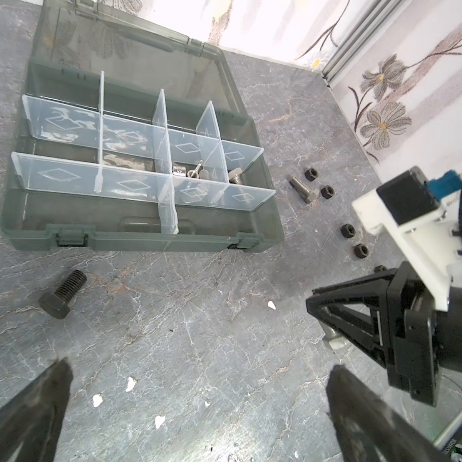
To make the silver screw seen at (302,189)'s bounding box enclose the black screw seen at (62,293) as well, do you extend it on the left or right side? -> Left.
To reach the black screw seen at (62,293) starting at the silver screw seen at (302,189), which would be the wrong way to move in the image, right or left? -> Right.
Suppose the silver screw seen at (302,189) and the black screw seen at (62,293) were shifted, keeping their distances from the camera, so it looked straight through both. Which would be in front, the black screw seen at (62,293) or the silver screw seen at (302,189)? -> The black screw.
